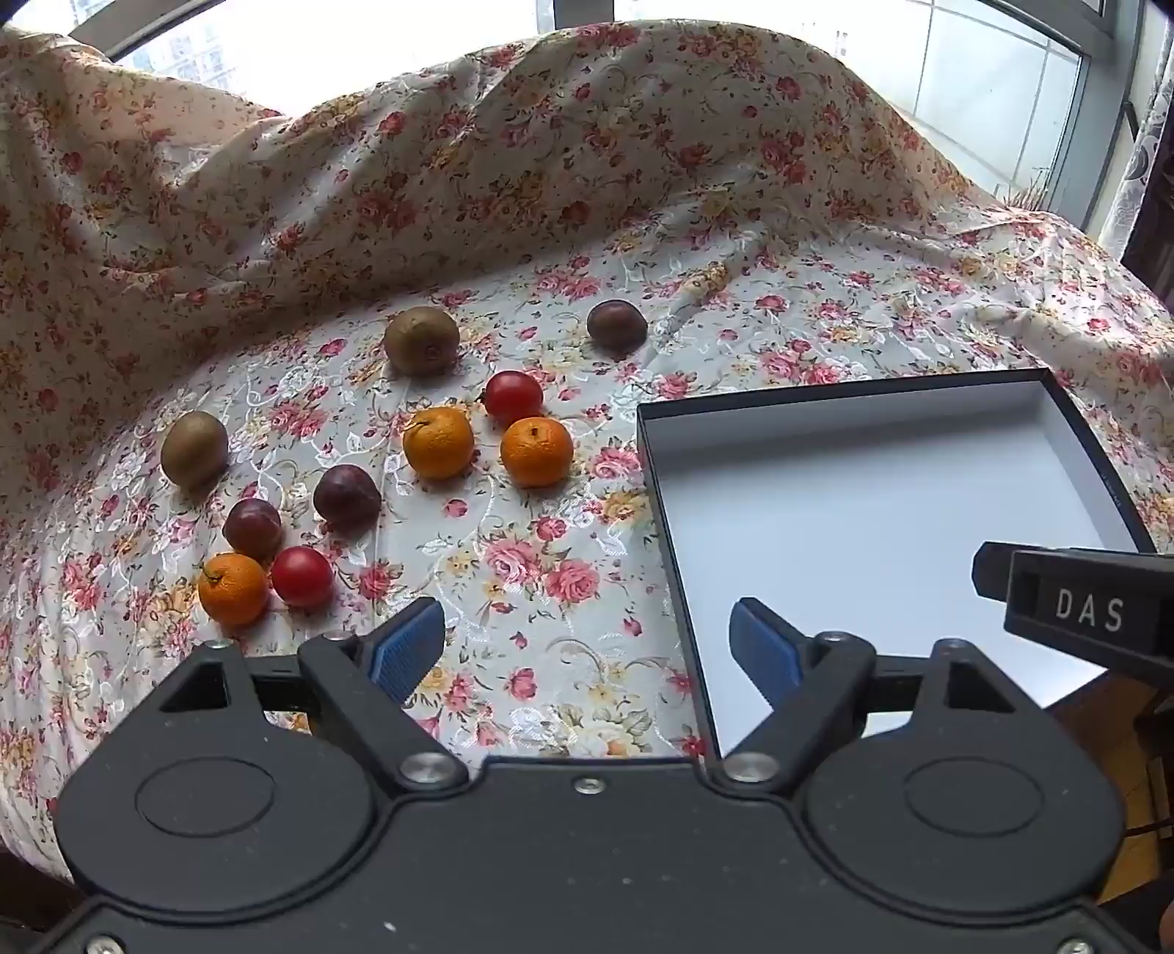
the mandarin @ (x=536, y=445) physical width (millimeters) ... 40
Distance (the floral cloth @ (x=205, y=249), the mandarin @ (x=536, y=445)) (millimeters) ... 387
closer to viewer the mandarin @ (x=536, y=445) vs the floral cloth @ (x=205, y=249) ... mandarin
